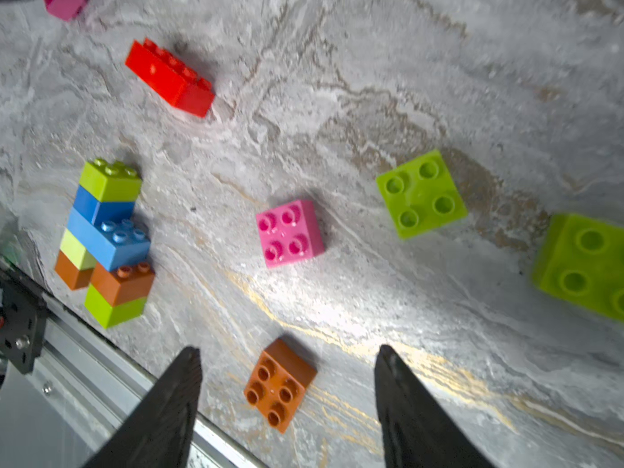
Query: To get the green brick at (x=603, y=266) out of the picture by the shortest sideways route, do I slide it right or left?
[a] left [b] right
Result: b
Query: After a horizontal flip of the picture, which one should I tell a viewer is the leftmost, the lime brick at (x=111, y=315) or the magenta brick at (x=288, y=228)?
[a] the lime brick [b] the magenta brick
Result: b
Query: If the picture loses rows of pixels from its bottom, does the lime brick at (x=111, y=315) outlast the magenta brick at (x=288, y=228)?
[a] no [b] yes
Result: a
Query: Which image direction, right or left, takes a centred tool toward the green brick at (x=603, y=266)?
[a] right [b] left
Result: a
Query: After a horizontal flip of this photo, the lime brick at (x=111, y=315) would be on which side of the gripper: right or left?
[a] left [b] right
Result: b
